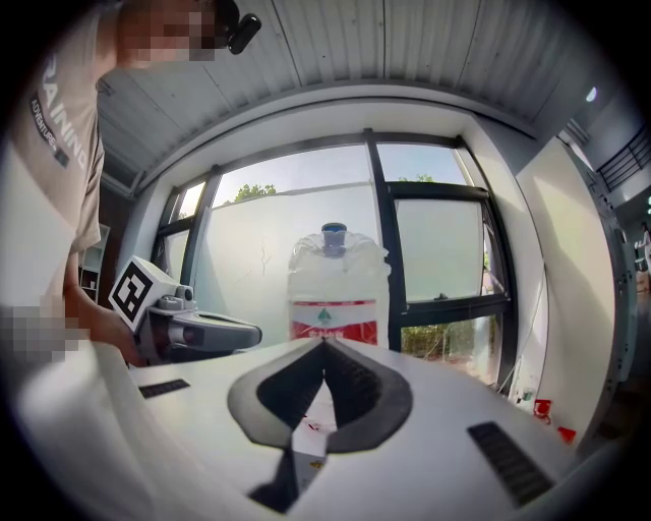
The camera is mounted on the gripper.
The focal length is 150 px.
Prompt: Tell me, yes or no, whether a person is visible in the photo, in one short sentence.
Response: Yes, a person is visible on the left side.

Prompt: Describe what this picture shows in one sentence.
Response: A fisheye view shows a large clear water bottle with a red and white label on a white surface in front of wide windows, with dark gripper fingers in the foreground and a person at the left holding a device with a black-and-white marker cube.

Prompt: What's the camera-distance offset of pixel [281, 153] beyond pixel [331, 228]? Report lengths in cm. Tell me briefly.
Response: Around 88.0 centimetres deeper.

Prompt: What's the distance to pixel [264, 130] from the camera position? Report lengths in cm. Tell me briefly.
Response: The depth is 108.3 centimetres.

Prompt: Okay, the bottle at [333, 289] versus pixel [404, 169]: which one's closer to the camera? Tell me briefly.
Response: It's the bottle at [333, 289].

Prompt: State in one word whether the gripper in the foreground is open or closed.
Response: Closed

